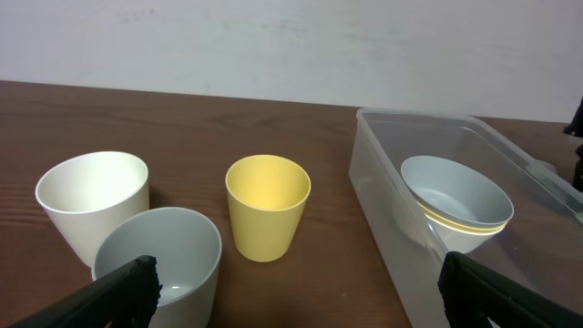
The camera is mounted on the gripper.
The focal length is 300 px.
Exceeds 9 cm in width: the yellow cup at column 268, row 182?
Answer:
Nope.
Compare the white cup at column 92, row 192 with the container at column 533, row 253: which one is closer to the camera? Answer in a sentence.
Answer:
Comparing the white cup at column 92, row 192 with the container at column 533, row 253, the nearer to the camera is the white cup.
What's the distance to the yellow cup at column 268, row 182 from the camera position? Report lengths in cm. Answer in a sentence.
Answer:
The z-distance from the camera to the yellow cup at column 268, row 182 is 30.2 cm.
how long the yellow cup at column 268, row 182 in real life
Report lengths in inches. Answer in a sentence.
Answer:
Physically, the yellow cup at column 268, row 182 is about 4.0 in in length.
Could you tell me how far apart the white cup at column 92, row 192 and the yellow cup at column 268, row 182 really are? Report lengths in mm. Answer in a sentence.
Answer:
Measured point to point, the white cup at column 92, row 192 and the yellow cup at column 268, row 182 are 161 mm apart.
